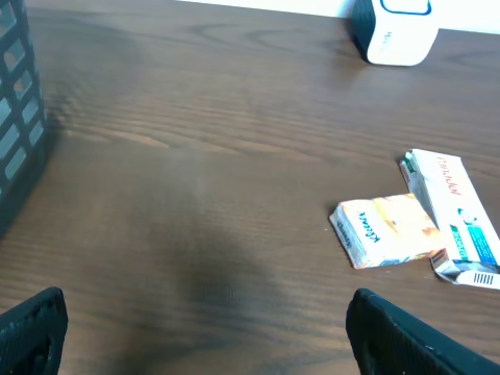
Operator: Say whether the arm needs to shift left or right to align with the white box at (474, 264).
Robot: right
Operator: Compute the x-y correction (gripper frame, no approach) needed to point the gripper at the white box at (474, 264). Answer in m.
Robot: 0.209 metres right and 0.094 metres down
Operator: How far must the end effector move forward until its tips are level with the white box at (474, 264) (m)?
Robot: 0.136 metres
